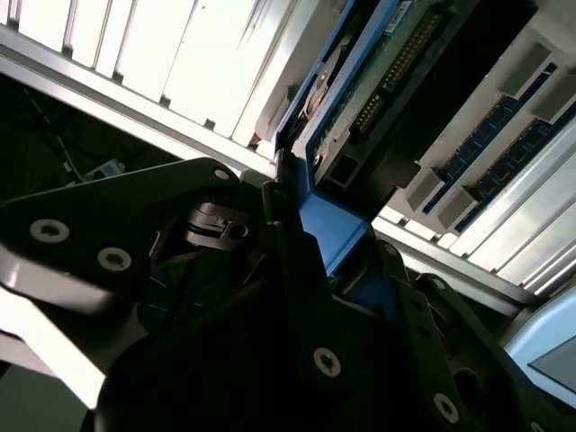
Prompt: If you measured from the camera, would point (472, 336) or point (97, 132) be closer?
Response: Point (472, 336)

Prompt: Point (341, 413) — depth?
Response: 0.064 metres

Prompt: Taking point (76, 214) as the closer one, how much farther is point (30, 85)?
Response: 0.213 metres

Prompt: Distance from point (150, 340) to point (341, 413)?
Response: 0.037 metres

